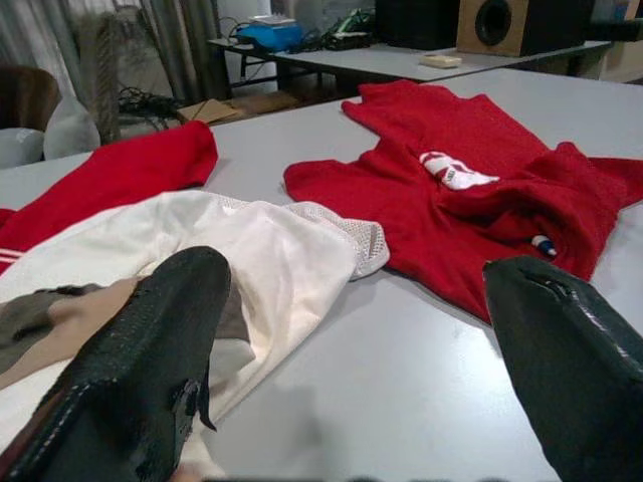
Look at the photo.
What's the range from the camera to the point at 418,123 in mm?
548
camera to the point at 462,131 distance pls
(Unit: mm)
509
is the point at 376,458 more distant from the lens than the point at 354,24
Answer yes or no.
No
